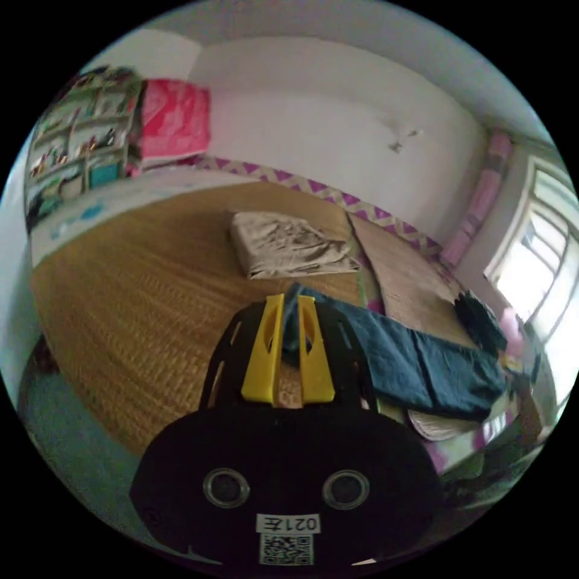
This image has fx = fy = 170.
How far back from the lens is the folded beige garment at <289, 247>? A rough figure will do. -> 48 cm
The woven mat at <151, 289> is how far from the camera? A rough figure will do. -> 26 cm
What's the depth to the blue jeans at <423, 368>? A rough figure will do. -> 33 cm
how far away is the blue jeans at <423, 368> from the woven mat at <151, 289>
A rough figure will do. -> 63 cm
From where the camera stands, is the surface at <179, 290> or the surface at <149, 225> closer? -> The surface at <179, 290>
